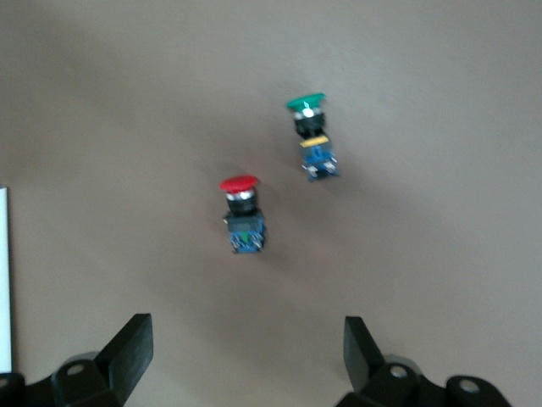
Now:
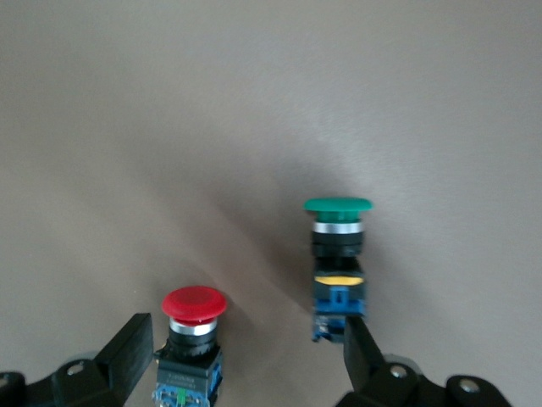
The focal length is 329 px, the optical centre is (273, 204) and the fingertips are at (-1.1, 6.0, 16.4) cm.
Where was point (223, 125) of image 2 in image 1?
[226, 71]
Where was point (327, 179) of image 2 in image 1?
[297, 88]
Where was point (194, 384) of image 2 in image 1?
[249, 226]
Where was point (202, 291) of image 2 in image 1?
[241, 177]
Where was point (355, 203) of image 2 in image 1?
[314, 96]
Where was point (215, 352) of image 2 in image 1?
[257, 210]
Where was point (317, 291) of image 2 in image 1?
[303, 152]
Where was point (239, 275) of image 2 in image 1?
[260, 163]
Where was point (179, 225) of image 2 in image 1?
[215, 142]
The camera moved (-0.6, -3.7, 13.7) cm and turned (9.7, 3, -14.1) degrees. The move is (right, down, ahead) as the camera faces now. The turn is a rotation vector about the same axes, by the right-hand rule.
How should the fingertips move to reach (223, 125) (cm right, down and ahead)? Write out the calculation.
Match in image 1: (226, 71)
Lens distortion: small
Without the rotation = (226, 71) rotated by (-9.7, -3, 14.1) degrees = (237, 122)
Shift in x = 237 − 223 = 14 px
Pixels from centre = 237 − 273 = -36 px
Depth = (focal length × move right − pixels from centre × move ahead) / shift = (329 × (-0.6) − (-36) × 13.7) / 14 = (-197.4 − (-493.2)) / 14 = 295.8 / 14 = 21.1 cm
Right of the camera = (x − centre x) × depth / focal length = (223 − 273) × 21.1 / 329 = -3.2 cm
Down from the camera = (y − centre y) × depth / focal length = (125 − 204) × 21.1 / 329 = -5.1 cm
Offset = (right, down, depth) − fingertips = (-3.2, -5.1, 21.1) − (-1.1, 6.0, 16.4) = (-2.1, -11.1, 4.7) cm
Would closing now pinch that exact spot? no
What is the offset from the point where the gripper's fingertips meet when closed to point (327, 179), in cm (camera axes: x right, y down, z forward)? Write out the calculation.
Match in image 1: (297, 88)
Lens distortion: small
Without the rotation = (297, 88) rotated by (-9.7, -3, 14.1) degrees = (299, 154)
Shift in x = 299 − 327 = -28 px
Pixels from centre = 299 − 273 = 26 px
Depth = (focal length × move right − pixels from centre × move ahead) / shift = (329 × (-0.6) − 26 × 13.7) / (-28) = (-197.4 − 356.2) / (-28) = -553.6 / (-28) = 19.8 cm
Right of the camera = (x − centre x) × depth / focal length = (327 − 273) × 19.8 / 329 = 3.2 cm
Down from the camera = (y − centre y) × depth / focal length = (179 − 204) × 19.8 / 329 = -1.5 cm
Offset = (right, down, depth) − fingertips = (3.2, -1.5, 19.8) − (-1.1, 6.0, 16.4) = (4.3, -7.5, 3.4) cm
Would closing now pinch that exact spot? no
